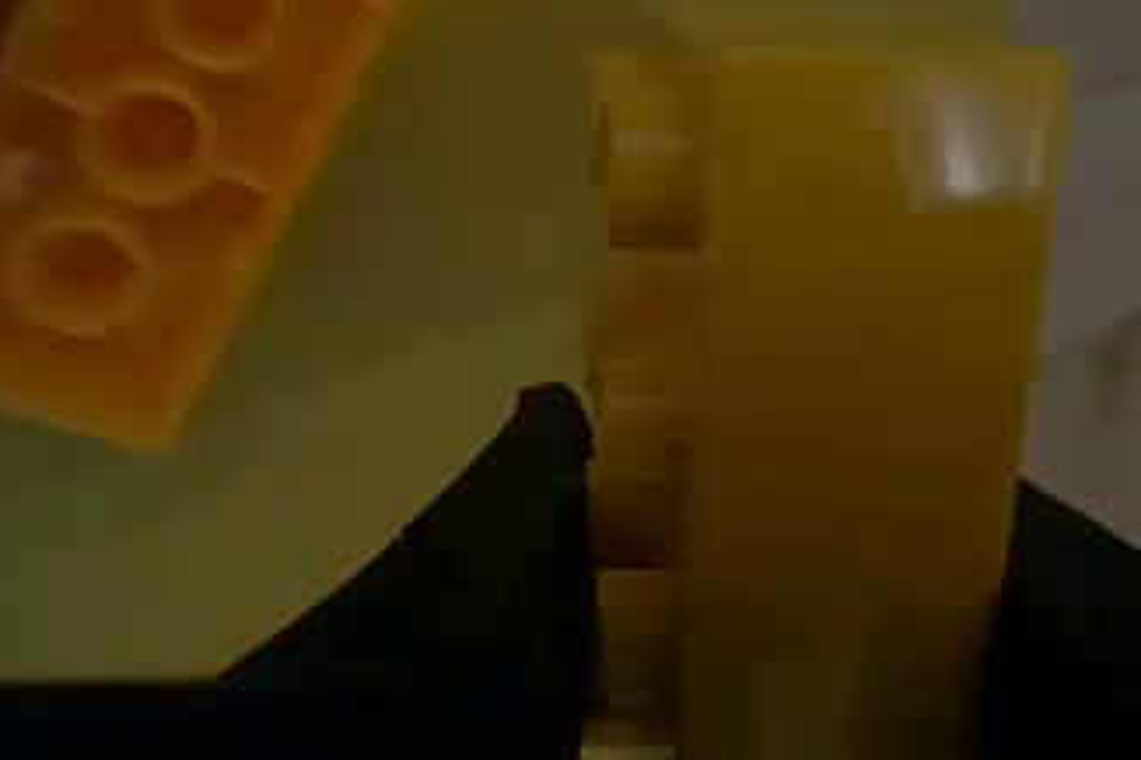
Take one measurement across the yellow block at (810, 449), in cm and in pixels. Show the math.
True size: about 2.0 cm
Edge pixels: (679, 440), (1018, 464)
Size in pixels = sqrt((1018 - 679)^2 + (464 - 440)^2) = 340 px
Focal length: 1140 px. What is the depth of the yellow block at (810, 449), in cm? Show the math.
Distance from the camera = focal length * true size / size in pixels = 1140 * 2.0 / 340 = 6.7 cm
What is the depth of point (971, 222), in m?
0.064
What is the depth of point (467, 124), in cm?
15.4
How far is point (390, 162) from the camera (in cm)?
15.2
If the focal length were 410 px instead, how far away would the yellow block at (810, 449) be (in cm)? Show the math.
Distance from the camera = focal length * true size / size in pixels = 410 * 2.0 / 340 = 2.4 cm
